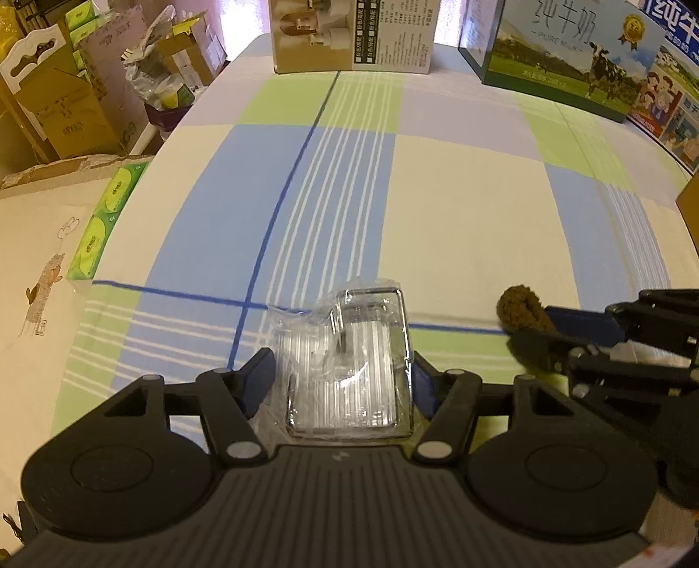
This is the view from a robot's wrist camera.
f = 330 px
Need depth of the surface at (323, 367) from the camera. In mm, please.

140 mm

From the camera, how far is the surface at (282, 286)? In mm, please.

187 mm

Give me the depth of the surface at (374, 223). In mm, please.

210 mm

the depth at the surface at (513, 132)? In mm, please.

272 mm

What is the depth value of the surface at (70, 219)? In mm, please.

584 mm

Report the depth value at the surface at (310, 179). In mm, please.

230 mm

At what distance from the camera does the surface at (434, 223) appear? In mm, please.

211 mm

